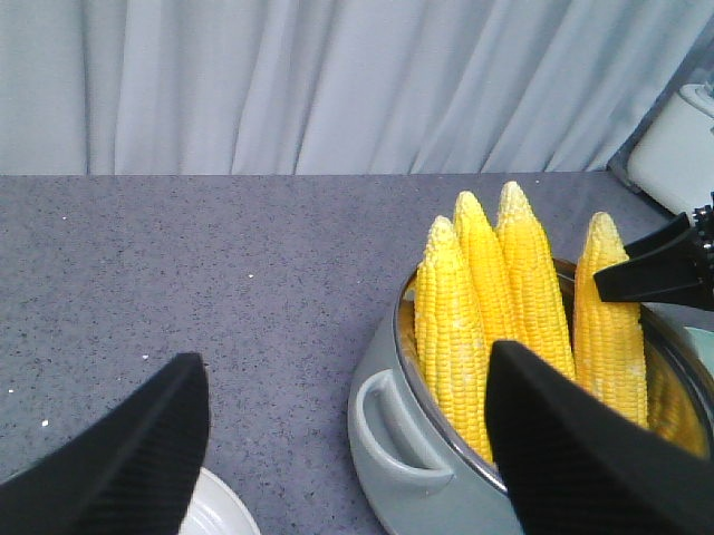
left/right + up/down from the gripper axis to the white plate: You point straight at the white plate after moving 7.8 centimetres left and 21.9 centimetres down.
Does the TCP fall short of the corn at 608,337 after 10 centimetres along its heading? Yep.
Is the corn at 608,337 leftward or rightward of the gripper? Relative to the gripper, the corn at 608,337 is on the right.
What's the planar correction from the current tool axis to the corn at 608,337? To line the gripper up with the corn at 608,337 in its own frame, it should move 20.0 centimetres right and 14.2 centimetres down.
